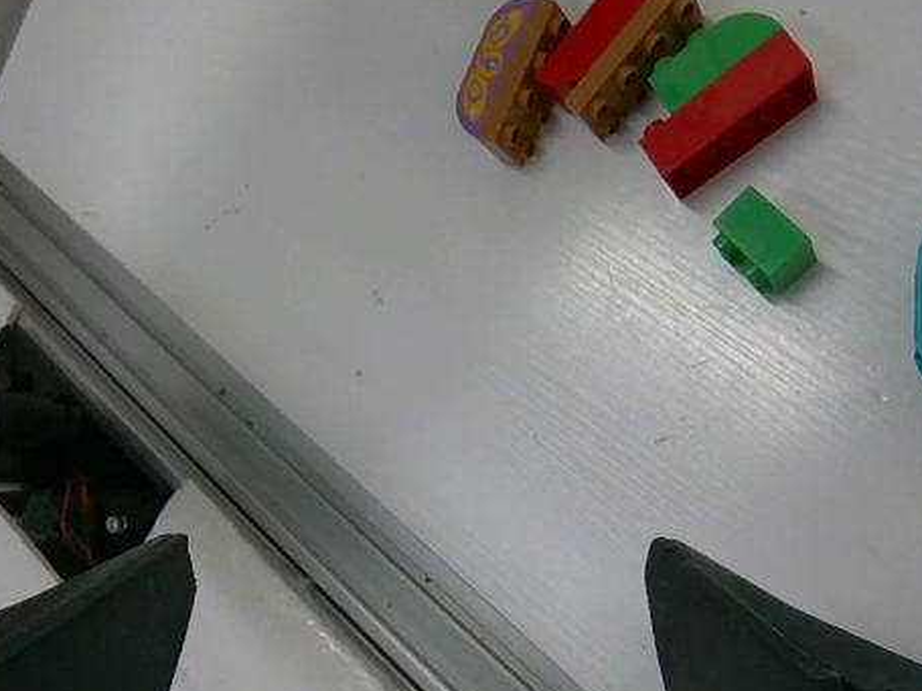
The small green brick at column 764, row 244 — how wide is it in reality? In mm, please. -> roughly 25 millimetres
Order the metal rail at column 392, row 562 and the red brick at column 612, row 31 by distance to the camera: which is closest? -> the red brick
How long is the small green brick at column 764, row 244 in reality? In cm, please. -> roughly 3.9 centimetres
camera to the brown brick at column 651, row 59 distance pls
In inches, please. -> roughly 12.8 inches
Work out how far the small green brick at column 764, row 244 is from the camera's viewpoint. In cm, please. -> roughly 29.0 centimetres
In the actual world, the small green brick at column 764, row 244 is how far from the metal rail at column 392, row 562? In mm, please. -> roughly 232 millimetres
